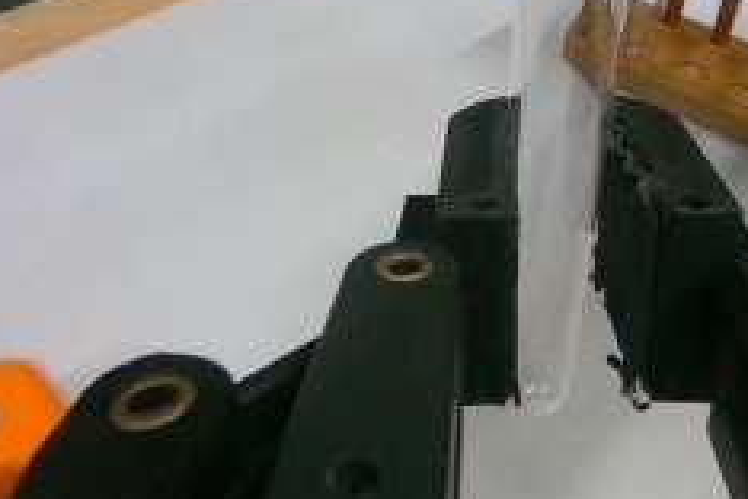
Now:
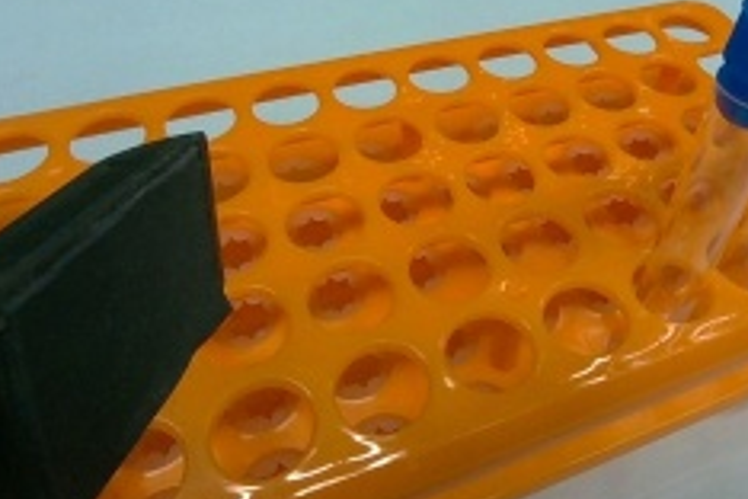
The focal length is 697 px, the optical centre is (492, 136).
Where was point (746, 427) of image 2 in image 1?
out of view
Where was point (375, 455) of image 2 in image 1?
out of view
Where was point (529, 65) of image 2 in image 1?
out of view
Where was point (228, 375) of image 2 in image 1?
out of view
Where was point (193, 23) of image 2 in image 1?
out of view
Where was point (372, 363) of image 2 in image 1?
out of view
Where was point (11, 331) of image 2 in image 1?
on the gripper
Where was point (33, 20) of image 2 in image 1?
out of view
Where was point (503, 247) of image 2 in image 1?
out of view
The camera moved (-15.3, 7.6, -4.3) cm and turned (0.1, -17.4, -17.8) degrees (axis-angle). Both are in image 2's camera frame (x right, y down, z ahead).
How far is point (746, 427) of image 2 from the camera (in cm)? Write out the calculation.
Match in image 1: out of view, so can't triangulate
Estimated depth ≈ 18.5 cm
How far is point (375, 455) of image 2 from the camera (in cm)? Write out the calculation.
Match in image 1: out of view, so can't triangulate
Estimated depth ≈ 12.5 cm
